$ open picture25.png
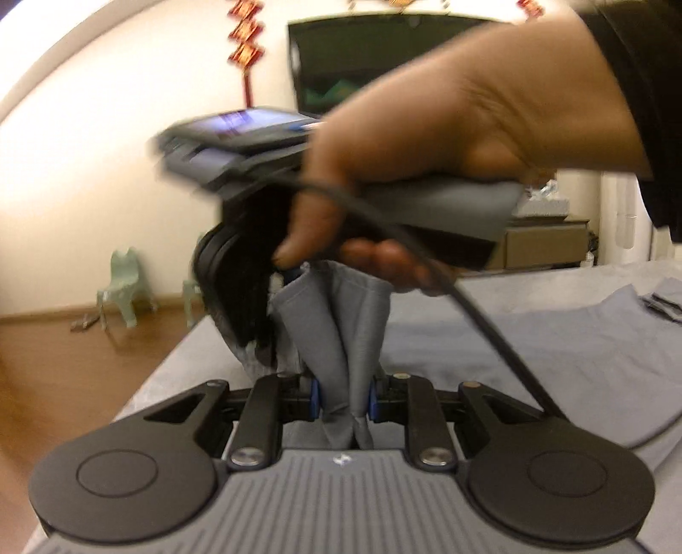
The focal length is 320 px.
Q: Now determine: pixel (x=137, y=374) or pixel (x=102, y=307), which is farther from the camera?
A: Pixel (x=102, y=307).
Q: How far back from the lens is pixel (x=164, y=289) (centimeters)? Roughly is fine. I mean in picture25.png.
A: Approx. 207 centimeters.
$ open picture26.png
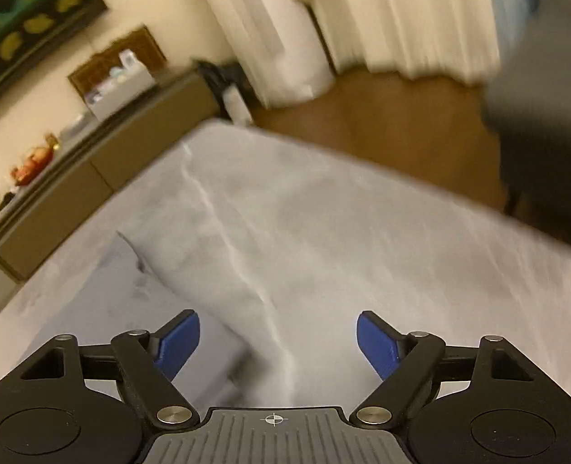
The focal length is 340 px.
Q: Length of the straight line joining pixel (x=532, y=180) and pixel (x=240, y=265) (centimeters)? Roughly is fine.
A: Approx. 62 centimeters.
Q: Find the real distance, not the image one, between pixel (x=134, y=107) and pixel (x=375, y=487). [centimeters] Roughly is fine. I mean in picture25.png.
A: Approx. 251 centimeters.
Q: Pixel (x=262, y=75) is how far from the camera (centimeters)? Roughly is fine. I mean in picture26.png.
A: Approx. 152 centimeters.
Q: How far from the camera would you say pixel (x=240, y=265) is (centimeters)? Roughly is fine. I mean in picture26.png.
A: Approx. 27 centimeters.
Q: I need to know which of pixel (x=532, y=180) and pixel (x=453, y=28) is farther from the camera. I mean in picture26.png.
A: Pixel (x=453, y=28).
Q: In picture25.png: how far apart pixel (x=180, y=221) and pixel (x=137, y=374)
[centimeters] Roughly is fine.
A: Approx. 107 centimeters.
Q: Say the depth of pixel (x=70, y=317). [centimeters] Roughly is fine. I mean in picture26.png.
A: Approx. 30 centimeters.
